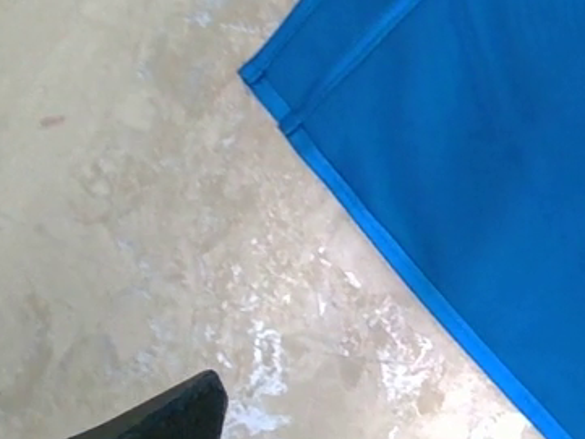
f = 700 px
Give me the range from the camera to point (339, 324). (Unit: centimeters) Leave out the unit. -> 31.1
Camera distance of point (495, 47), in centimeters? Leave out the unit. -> 28.4
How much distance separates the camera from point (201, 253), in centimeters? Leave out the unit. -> 33.6
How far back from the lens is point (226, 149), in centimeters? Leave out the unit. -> 33.1
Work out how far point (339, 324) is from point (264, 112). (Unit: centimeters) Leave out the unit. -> 10.0
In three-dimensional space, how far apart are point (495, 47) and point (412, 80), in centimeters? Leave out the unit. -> 3.7
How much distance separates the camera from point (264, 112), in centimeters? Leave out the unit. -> 32.4
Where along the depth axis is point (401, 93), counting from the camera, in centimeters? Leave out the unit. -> 29.8
